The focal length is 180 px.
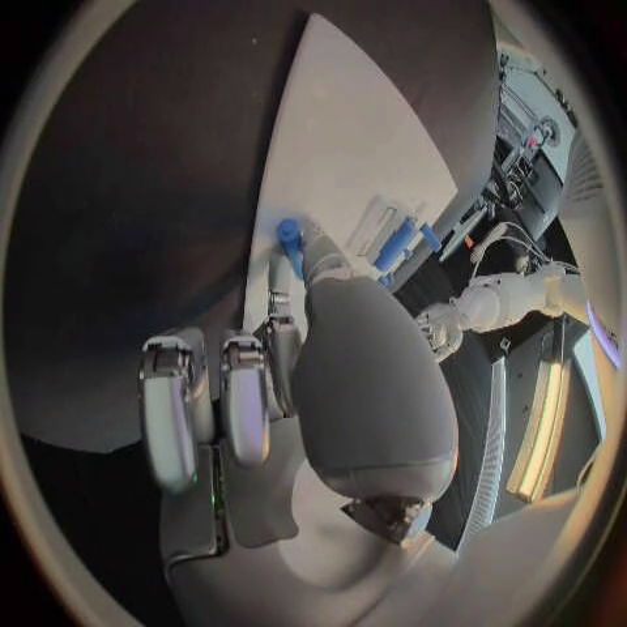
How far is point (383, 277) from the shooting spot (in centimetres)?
32.7

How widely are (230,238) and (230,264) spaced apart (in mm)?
20

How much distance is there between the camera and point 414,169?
0.458ft

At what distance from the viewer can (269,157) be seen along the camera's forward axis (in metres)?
0.08

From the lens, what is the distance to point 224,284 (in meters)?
0.13

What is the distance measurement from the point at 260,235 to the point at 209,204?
0.04 meters

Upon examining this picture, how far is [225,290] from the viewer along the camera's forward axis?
13.4 cm

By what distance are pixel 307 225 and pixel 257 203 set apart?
4.0cm

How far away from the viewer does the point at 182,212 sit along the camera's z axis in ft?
0.24

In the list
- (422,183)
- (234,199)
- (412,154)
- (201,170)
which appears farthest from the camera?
(422,183)

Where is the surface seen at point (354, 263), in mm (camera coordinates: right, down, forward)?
(59, -52, 223)

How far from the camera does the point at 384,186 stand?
0.14m

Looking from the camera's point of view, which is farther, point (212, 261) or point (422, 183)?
point (422, 183)

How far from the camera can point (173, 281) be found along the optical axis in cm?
9.6

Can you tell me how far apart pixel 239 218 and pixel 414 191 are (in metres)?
0.20

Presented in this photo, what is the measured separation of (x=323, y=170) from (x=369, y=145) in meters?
0.04

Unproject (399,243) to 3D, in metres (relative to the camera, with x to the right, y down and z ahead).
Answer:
(0.099, -0.061, 0.175)

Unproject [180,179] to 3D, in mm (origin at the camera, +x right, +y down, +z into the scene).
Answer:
(-61, -50, 61)

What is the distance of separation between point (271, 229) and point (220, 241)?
0.112ft

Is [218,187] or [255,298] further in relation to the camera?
[255,298]

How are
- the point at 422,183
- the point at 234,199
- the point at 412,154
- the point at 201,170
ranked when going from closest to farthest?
the point at 201,170 < the point at 234,199 < the point at 412,154 < the point at 422,183

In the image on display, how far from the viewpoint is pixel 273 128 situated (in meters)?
0.07

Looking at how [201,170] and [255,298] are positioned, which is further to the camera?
[255,298]
